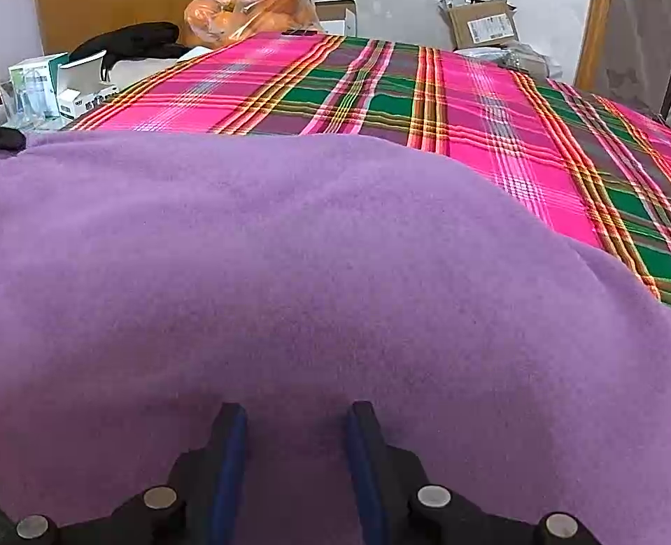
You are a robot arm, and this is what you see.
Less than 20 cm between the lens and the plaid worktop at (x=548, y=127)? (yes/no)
no
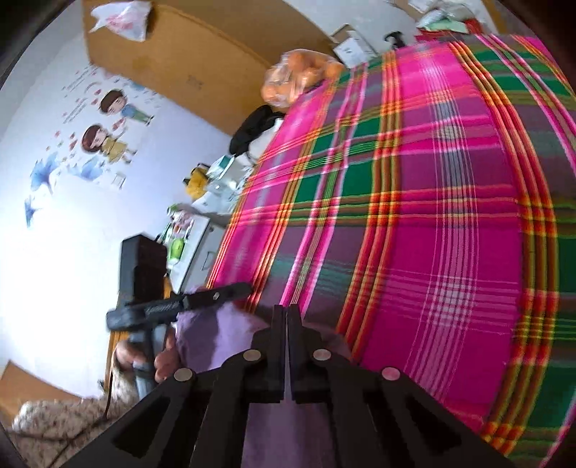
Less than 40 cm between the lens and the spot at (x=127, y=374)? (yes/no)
yes
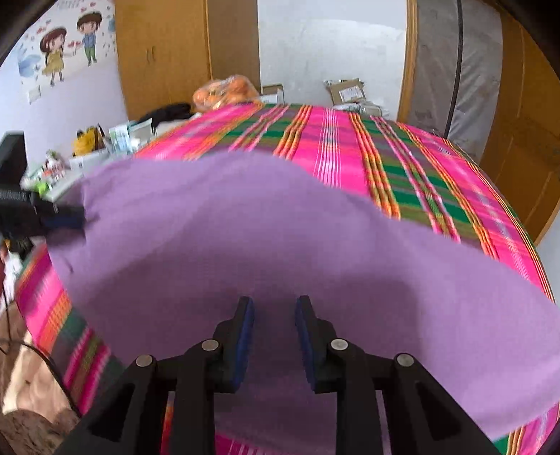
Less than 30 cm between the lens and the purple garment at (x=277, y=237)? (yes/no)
yes
